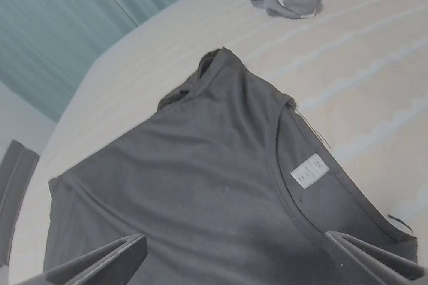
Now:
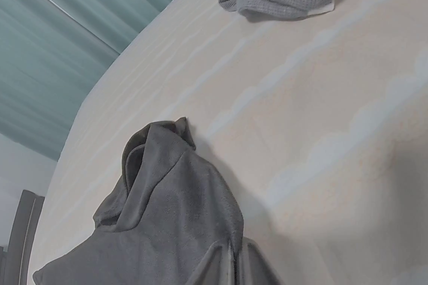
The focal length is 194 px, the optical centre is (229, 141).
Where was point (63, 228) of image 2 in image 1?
[97, 133]
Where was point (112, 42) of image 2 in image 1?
[131, 11]
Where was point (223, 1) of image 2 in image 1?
[253, 0]
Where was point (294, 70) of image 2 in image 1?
[289, 38]
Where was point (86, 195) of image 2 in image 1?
[133, 103]
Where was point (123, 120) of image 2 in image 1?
[171, 59]
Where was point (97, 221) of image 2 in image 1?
[163, 101]
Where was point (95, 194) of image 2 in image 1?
[147, 99]
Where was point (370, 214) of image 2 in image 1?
[310, 76]
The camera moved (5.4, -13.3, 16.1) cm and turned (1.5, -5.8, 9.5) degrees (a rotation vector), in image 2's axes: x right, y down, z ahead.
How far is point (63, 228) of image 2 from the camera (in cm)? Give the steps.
In image 1: (97, 133)
Lens distortion: too large to triangulate
Depth ~ 29.9 cm
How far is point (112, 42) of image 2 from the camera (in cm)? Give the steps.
In image 1: (131, 11)
Lens distortion: too large to triangulate
Depth ~ 118.0 cm
